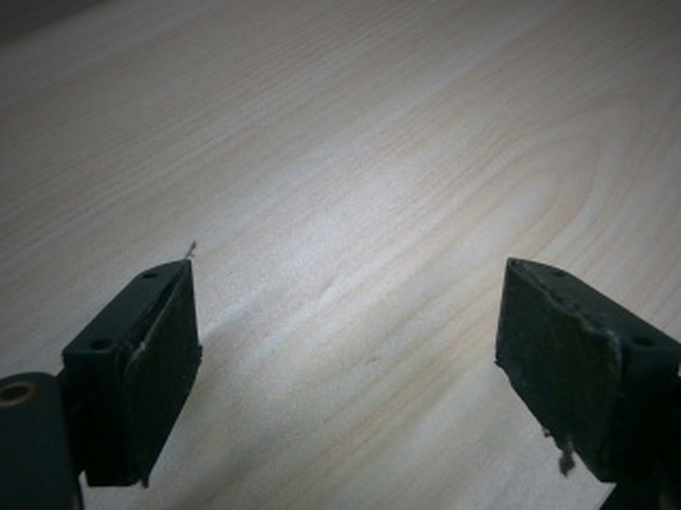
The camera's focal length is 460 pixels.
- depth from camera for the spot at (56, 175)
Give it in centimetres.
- 13 centimeters
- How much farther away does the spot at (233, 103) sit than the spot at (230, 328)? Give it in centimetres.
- 3 centimeters
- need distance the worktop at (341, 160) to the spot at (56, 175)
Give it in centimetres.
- 8 centimeters
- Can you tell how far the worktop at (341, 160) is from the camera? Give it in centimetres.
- 14 centimeters
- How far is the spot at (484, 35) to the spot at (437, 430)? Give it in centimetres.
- 14 centimeters
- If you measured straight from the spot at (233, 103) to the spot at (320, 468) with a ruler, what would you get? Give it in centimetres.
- 11 centimeters
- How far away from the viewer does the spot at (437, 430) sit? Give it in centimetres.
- 11 centimeters
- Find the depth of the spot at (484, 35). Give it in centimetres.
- 18 centimeters
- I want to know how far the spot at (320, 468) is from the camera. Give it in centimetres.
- 11 centimeters
